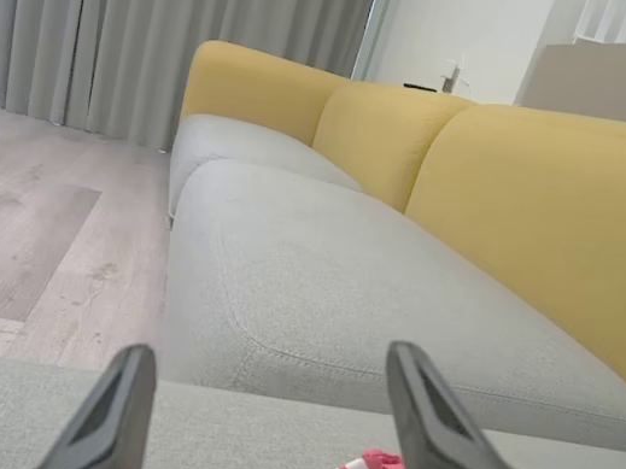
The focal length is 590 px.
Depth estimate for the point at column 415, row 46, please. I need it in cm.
The camera is 279.6 cm from the point at column 415, row 46.
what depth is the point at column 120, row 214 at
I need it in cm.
199.3 cm, roughly.
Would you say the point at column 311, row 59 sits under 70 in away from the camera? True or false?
False.
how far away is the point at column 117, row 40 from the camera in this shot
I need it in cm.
That's 333.2 cm.
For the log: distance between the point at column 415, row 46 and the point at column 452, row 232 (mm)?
~1618 mm
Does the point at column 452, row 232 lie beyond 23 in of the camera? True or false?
True.
